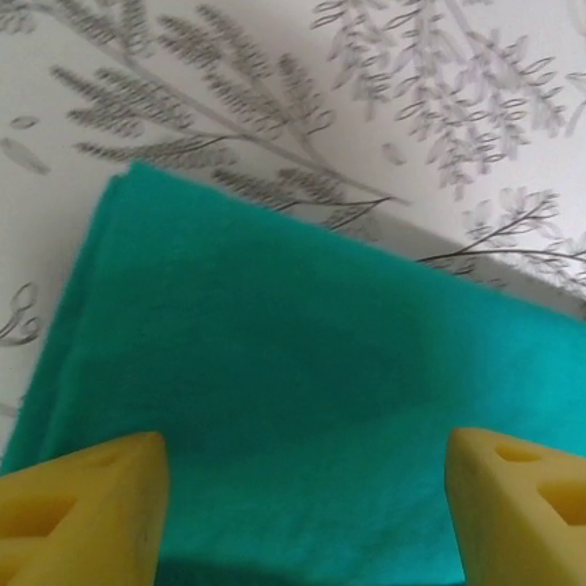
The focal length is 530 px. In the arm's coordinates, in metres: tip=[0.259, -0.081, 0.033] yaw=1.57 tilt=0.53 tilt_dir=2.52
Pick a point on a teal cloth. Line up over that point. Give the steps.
Teal cloth: at (307, 367)
Spot straight below the gripper: (283, 427)
Error right in the image: about 0.005 m
Error up in the image: about 0.012 m
Image right, in the arm's axes = (cos(yaw), sin(yaw)) = (cos(1.57), sin(1.57)) = (0.001, 1.000)
Image up, in the arm's axes = (-sin(yaw), cos(yaw)) = (-1.000, 0.001)
Move = error right * image right + error up * image up = 0.005 * (0.001, 1.000) + 0.012 * (-1.000, 0.001) = (-0.012, 0.005) m
Target = tip + move = (0.259, -0.081) + (-0.012, 0.005) = (0.247, -0.076) m
Length of the move = sqrt((-0.012)^2 + 0.005^2) = 0.013 m
Already lined up (within 0.02 m)? 0.013 < 0.02, so yes
